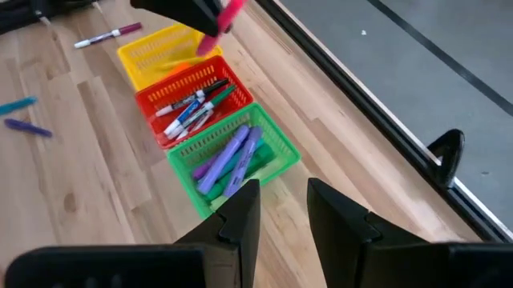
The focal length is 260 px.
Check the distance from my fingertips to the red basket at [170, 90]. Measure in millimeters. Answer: 370
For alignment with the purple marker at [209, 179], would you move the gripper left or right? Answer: left
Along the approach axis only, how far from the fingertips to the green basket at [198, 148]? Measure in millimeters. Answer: 259
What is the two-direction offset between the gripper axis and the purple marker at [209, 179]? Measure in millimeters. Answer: left by 82, down by 117
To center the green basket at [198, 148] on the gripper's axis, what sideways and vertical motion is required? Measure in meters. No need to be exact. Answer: left by 0.10, down by 0.09
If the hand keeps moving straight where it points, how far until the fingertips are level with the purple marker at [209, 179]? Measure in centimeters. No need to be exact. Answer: 22
